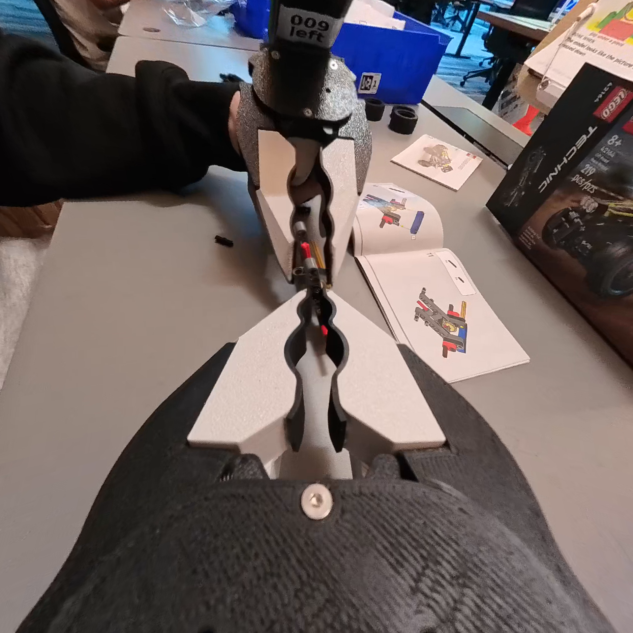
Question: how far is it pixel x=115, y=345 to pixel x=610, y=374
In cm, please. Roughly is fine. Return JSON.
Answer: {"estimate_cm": 38}

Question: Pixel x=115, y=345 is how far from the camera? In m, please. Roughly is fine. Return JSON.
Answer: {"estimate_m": 0.17}

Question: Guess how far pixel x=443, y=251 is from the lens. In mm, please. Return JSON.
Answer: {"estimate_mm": 272}

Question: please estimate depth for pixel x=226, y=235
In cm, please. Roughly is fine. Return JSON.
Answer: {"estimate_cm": 25}

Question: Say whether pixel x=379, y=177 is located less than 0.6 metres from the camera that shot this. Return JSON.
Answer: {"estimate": true}

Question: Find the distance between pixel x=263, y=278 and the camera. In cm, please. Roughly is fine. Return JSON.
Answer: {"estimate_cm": 23}

